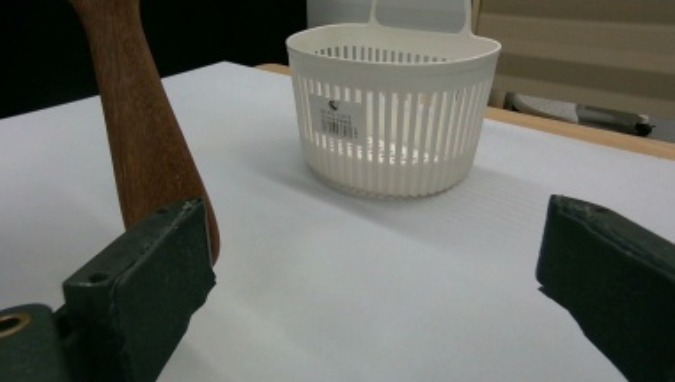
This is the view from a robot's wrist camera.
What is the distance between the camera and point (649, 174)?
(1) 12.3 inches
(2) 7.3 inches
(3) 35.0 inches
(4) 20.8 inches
1
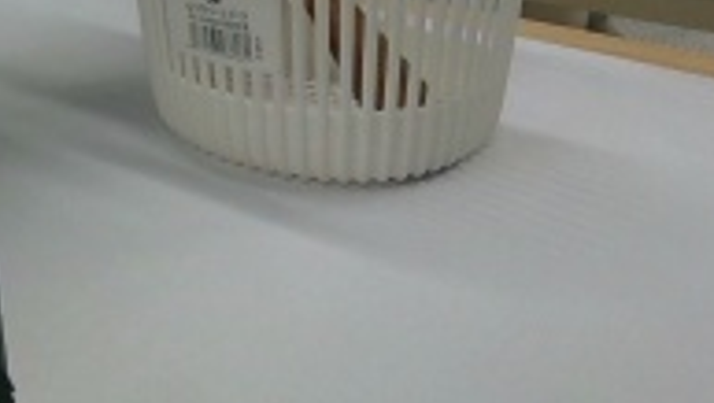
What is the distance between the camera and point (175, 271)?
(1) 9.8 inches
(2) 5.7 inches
1
